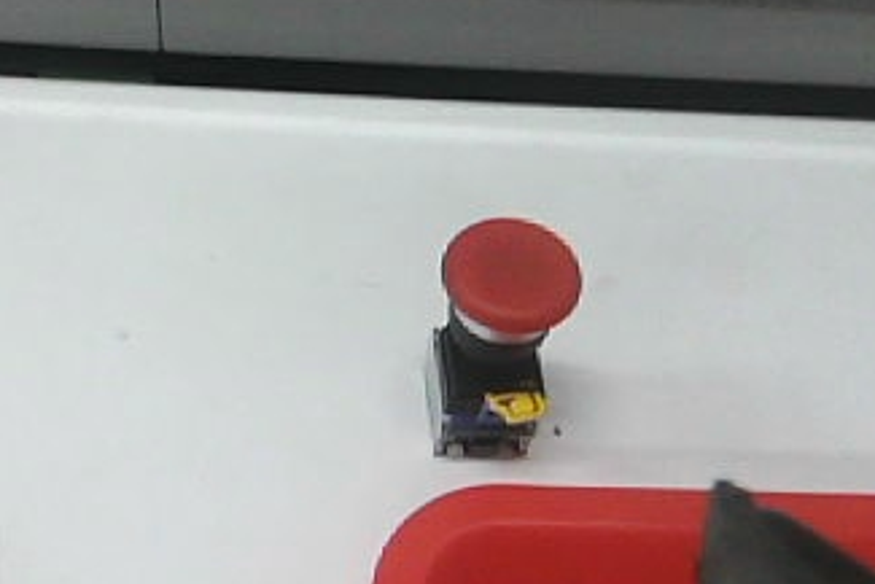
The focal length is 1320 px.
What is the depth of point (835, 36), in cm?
48.6
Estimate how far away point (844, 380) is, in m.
0.435
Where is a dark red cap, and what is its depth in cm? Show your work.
Position in the image: (510, 273)
Endpoints: (442, 277), (580, 277)
Apparent span = 580 - 442 = 138 px
True span: about 3.7 cm
Depth = focal length * true span / apparent span = 1320 * 3.7 / 138 = 35.4 cm
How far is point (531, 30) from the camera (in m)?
0.487
